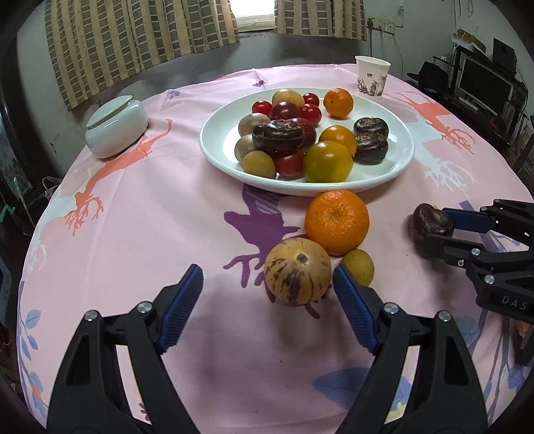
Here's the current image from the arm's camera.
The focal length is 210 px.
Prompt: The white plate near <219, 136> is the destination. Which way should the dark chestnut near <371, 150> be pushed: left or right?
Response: left

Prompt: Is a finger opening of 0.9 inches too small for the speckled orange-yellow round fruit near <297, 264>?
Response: yes

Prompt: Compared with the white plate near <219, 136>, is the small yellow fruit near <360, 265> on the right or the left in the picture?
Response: right

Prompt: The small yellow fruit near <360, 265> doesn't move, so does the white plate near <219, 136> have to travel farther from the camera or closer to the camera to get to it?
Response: closer

